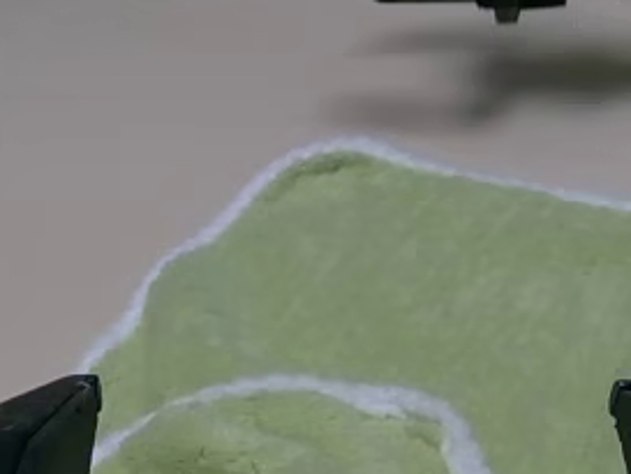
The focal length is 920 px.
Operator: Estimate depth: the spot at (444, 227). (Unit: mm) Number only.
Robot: 375
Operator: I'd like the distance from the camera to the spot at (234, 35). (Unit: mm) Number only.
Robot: 583
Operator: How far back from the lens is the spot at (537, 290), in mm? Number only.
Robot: 336
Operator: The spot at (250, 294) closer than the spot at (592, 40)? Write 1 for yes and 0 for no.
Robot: 1
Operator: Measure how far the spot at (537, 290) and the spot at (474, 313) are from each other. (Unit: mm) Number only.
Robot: 26
